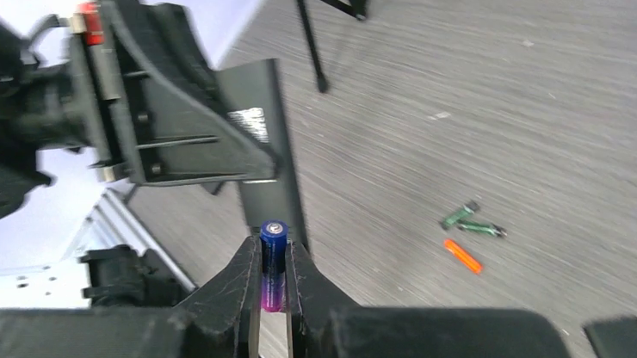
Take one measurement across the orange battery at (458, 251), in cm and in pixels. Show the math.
True size: about 4.6 cm
Opposite edges: (445, 240), (480, 271)
Apparent size = sqrt((480 - 445)^2 + (271 - 240)^2) = 47 px
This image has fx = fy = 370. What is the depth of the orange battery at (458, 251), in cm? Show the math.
Depth = focal length * true size / apparent size = 370 * 4.6 / 47 = 36.2 cm
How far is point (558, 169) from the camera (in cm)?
37.1
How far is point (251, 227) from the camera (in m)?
0.220
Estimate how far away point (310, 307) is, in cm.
7.9
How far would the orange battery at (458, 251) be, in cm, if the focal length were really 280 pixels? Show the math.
Depth = focal length * true size / apparent size = 280 * 4.6 / 47 = 27.4 cm
